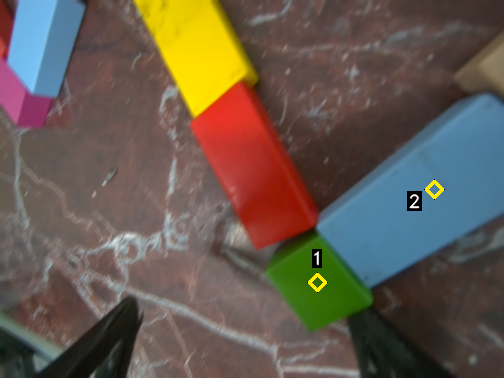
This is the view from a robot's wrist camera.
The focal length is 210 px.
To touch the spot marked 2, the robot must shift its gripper 6.0 centimetres right, 5.7 centimetres up and 0.4 centimetres back.
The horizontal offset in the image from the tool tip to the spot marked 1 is 3.0 centimetres right.
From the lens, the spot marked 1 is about 8.6 centimetres away.
